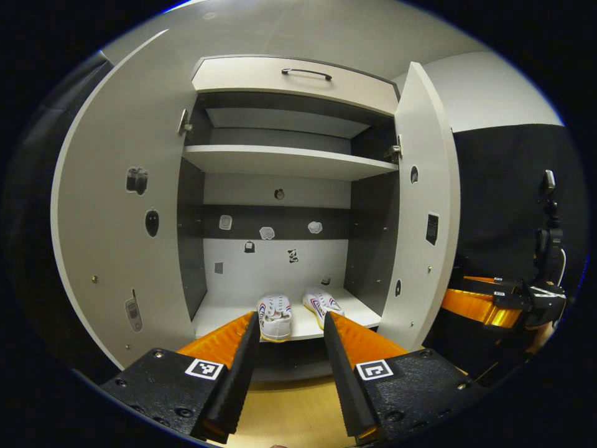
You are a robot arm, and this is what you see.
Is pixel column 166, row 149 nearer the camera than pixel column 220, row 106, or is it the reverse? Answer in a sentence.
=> Weighing pixel column 166, row 149 against pixel column 220, row 106 for camera distance, the nearer is pixel column 166, row 149.
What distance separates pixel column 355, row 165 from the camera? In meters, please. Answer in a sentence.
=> The camera sees pixel column 355, row 165 at a depth of 0.421 m.
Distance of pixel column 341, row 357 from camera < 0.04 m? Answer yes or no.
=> no
